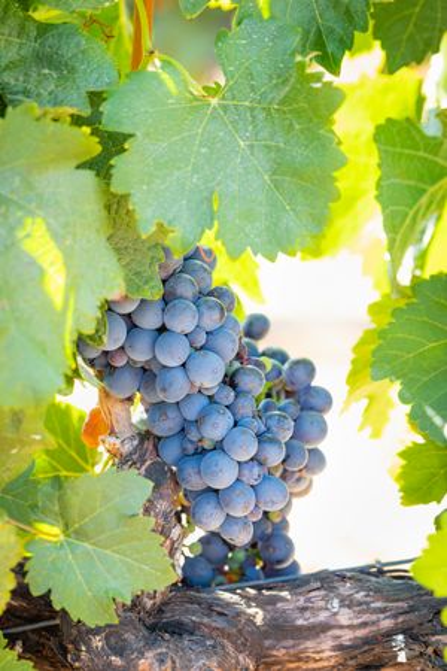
1. Judging by the image, how wide do you think the green grape leaf at pixel [230, 148] is?
A: 8.8 cm
B: 2.2 cm
C: 4.4 cm
D: 17.7 cm
A
2. Judging by the image, how wide do you think the purple grape at pixel [218, 470] is?
1.5 cm
3. Depth estimate for the purple grape at pixel [218, 470], please.
A: 116.2 cm
B: 67.2 cm
C: 38.8 cm
D: 201.2 cm
B
4. Tell me how long the blue-purple grape at pixel [115, 331] is, end to end.
A: 1.4 cm
B: 2.9 cm
A
